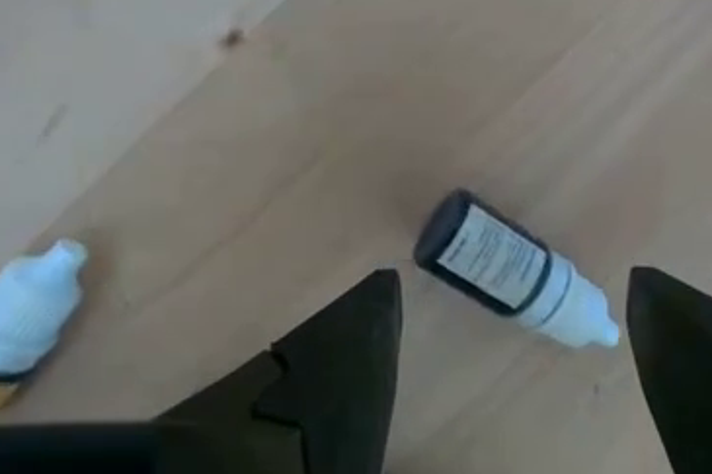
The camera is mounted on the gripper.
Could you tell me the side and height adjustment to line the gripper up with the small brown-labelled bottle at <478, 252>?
Left: 0.005 m / up: 0.002 m
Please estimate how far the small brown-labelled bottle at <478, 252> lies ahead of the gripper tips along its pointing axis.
Approx. 0.011 m
